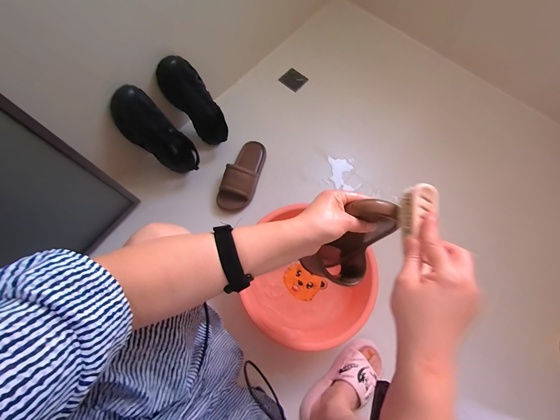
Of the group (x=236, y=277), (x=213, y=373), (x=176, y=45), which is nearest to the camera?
(x=236, y=277)

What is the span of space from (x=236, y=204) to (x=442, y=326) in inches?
26.56

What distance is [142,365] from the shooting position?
321 millimetres

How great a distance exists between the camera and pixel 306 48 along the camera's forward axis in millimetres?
1046

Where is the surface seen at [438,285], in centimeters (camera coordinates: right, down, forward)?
(15.8, 7.5, 24.6)

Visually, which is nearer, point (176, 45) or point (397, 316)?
point (397, 316)

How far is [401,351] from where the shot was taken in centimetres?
24.9

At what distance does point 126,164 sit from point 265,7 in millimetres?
1034

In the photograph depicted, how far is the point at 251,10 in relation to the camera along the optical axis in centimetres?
118.9

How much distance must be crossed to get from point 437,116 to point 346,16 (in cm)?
56.4

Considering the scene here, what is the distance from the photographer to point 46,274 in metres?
0.185

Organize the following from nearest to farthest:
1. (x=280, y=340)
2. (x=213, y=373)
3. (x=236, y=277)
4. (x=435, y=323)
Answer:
(x=435, y=323) → (x=236, y=277) → (x=213, y=373) → (x=280, y=340)

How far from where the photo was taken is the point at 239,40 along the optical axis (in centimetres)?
124.5

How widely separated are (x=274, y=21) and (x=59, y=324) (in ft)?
5.141

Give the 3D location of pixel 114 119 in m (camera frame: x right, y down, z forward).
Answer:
(-0.432, -0.238, 0.644)

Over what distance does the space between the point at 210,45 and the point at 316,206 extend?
115.2 centimetres

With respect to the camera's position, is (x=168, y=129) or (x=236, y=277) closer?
(x=236, y=277)

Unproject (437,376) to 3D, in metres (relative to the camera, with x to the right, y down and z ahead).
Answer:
(0.146, 0.154, 0.229)

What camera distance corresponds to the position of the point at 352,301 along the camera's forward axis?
2.411ft

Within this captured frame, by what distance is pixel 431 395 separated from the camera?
0.734ft

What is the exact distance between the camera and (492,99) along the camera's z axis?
105.3 centimetres

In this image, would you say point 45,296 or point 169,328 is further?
point 169,328

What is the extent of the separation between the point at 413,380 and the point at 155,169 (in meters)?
0.996
